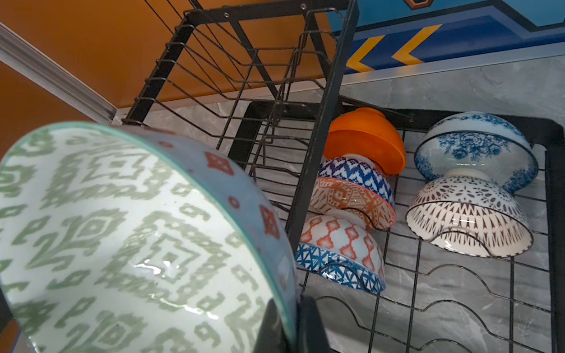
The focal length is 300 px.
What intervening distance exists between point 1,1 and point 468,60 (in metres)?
0.799

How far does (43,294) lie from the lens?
13.1 centimetres

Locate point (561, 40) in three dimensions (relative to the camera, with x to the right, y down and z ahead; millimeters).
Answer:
(418, -190, 422)

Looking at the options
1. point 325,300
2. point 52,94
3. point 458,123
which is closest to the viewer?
point 458,123

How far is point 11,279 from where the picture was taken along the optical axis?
12.4 cm

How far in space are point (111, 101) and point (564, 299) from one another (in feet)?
2.913

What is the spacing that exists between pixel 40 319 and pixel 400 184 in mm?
387

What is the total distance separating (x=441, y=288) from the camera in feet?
1.192

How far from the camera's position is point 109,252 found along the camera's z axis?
0.143 meters

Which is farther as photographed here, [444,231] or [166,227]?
[444,231]

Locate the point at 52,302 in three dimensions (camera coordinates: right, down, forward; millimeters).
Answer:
(-94, 47, 134)

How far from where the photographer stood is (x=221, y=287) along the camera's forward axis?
0.477 ft

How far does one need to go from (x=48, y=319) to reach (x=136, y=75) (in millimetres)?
627

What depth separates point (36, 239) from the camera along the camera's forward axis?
0.124m

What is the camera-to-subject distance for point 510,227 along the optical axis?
309mm

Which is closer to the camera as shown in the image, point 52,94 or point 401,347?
point 401,347

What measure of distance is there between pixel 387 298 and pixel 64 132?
14.00 inches

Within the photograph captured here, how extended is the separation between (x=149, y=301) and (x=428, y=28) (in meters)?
0.489

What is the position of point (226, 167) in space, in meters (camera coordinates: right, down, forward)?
(-0.016, -0.003, 0.088)

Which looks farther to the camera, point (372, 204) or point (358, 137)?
point (358, 137)

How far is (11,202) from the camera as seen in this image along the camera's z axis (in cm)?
11.1

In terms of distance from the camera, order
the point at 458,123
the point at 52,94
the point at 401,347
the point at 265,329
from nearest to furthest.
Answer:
the point at 265,329, the point at 458,123, the point at 401,347, the point at 52,94

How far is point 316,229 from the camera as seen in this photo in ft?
1.065
